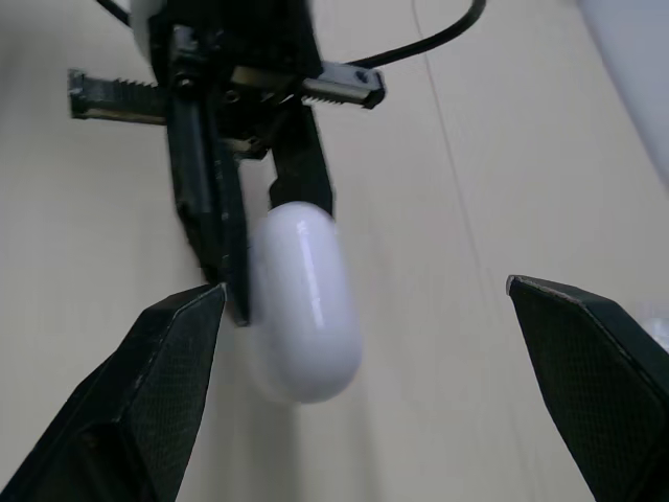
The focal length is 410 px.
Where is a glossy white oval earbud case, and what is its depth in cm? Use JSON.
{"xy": [303, 339], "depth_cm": 9.9}
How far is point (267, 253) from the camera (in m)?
0.113
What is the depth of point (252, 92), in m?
0.143
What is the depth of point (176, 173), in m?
0.125
